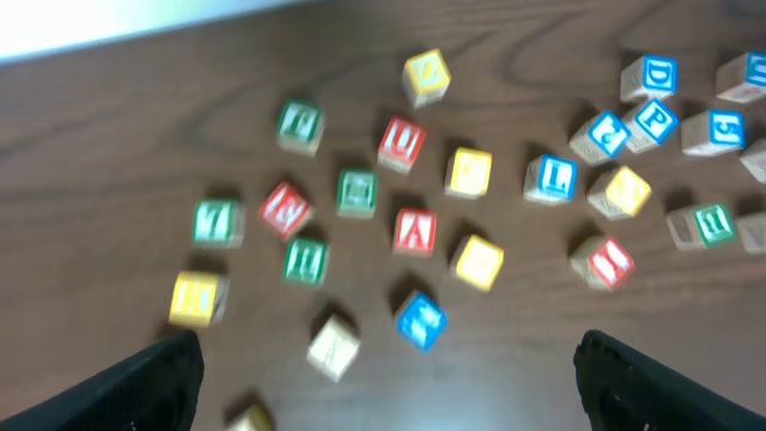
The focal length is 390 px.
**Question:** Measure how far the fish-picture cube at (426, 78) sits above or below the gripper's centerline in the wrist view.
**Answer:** up 1.3 inches

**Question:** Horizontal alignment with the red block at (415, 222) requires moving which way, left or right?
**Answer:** right

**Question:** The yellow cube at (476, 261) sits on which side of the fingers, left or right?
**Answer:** right

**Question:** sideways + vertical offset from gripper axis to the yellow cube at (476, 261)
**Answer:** right 2.8 inches; down 3.7 inches

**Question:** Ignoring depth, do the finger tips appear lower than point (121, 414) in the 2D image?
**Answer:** no

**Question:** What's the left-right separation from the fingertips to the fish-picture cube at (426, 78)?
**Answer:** right 1.3 inches

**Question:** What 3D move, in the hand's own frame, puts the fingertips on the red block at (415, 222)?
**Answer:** right 0.9 inches; down 2.6 inches; forward 7.9 inches

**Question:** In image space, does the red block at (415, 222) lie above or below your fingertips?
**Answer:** above

